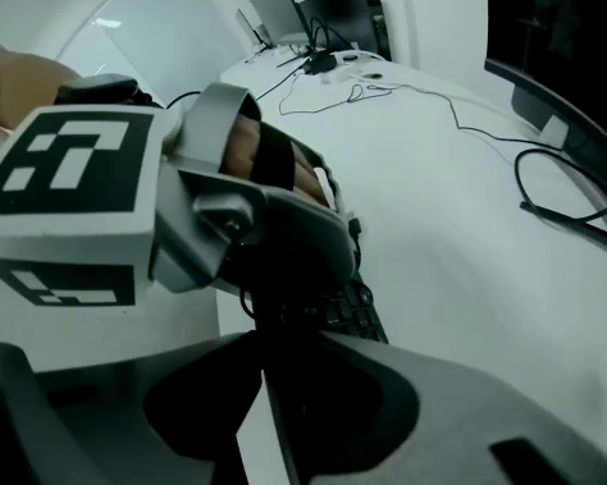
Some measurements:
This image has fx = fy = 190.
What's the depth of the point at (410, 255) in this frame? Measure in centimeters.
About 20.0 centimeters.
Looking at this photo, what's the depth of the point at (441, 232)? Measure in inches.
Close to 7.8 inches.
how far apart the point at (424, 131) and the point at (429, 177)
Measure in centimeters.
10.9 centimeters
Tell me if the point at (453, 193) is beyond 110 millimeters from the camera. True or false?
True
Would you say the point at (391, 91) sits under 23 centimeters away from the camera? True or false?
False
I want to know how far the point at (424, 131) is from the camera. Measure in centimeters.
Close to 27.1 centimeters.
